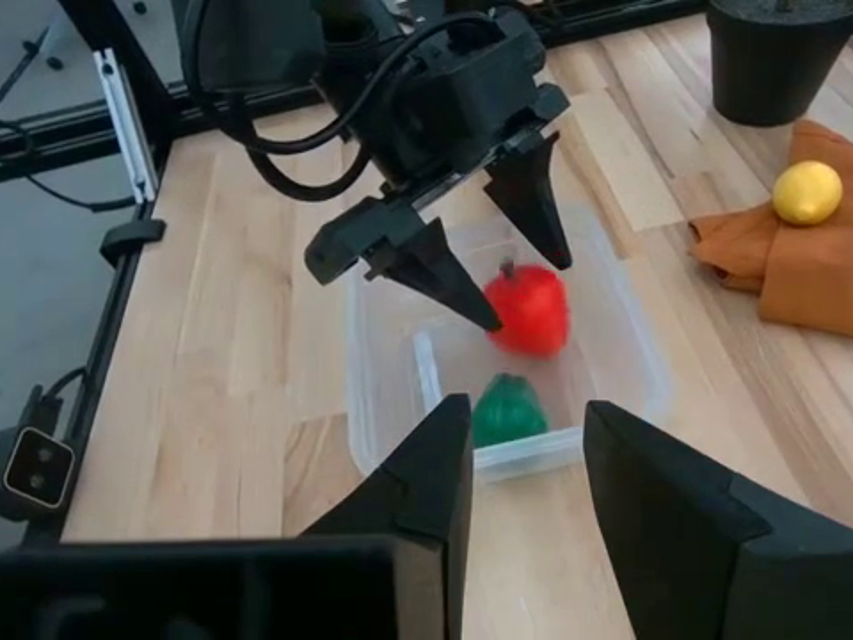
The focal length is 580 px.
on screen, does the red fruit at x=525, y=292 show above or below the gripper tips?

above

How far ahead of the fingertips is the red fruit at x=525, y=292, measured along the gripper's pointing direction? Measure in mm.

241

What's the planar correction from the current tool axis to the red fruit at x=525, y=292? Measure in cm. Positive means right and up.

(2.3, -4.9)

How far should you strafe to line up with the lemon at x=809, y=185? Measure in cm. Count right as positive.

22.7

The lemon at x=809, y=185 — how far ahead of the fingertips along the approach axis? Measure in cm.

31.5

